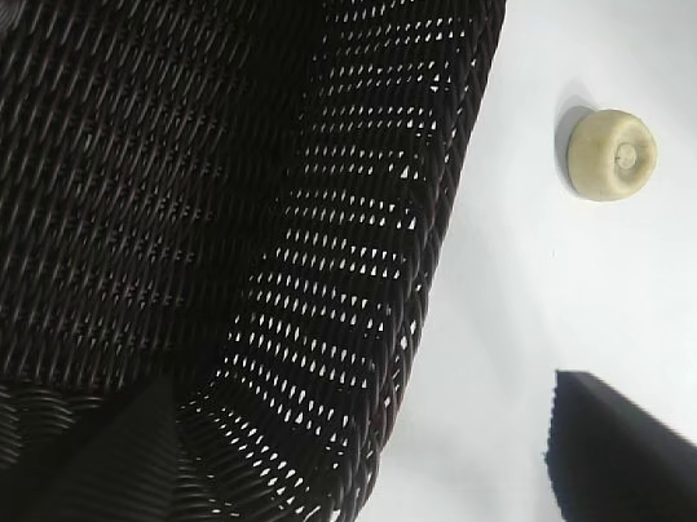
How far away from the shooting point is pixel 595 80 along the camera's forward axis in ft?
1.613

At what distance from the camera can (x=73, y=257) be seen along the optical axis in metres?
0.291

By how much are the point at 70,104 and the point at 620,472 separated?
0.865 ft

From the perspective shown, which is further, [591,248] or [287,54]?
[591,248]

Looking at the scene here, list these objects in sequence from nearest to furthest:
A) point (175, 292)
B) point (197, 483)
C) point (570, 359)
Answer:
1. point (197, 483)
2. point (175, 292)
3. point (570, 359)

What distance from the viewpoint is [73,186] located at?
28.8 cm

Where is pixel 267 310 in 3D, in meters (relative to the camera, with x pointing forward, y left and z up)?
(0.320, 0.039, -0.024)

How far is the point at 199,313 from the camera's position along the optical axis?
32.4 cm

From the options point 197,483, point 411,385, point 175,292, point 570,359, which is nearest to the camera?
point 197,483

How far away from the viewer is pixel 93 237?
0.966ft

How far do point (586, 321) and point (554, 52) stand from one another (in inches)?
7.98

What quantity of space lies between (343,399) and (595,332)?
12.32 inches

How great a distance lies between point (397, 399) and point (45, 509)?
20.8 centimetres

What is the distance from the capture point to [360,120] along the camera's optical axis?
12.47 inches

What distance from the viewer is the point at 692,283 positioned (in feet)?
1.931

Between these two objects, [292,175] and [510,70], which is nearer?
[292,175]

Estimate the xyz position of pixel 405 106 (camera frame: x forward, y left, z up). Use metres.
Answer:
(0.299, -0.026, 0.070)

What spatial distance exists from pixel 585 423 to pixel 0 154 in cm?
25.4

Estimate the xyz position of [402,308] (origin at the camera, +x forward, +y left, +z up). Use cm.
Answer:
(27.1, -2.2, -1.9)

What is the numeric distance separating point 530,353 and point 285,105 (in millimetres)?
261

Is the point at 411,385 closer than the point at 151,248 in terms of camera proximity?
No

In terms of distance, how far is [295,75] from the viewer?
34.2cm

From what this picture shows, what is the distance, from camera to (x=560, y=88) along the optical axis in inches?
18.59
